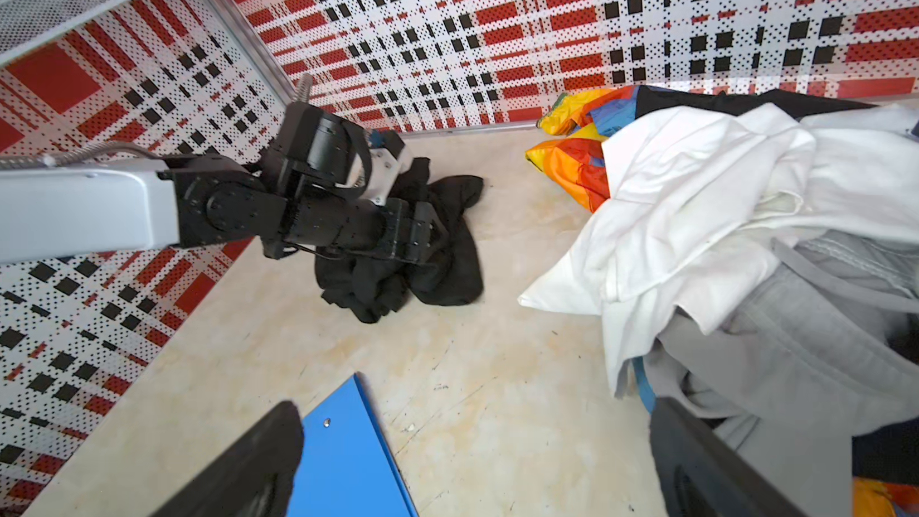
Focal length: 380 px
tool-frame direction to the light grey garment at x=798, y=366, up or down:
down
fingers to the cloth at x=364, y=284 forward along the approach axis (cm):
30.5
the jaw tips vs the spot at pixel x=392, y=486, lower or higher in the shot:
higher
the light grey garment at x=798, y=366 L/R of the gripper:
right
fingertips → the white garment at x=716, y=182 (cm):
24.6
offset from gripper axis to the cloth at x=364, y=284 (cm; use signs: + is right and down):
(-13.5, 18.9)
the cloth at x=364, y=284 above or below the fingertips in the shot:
above
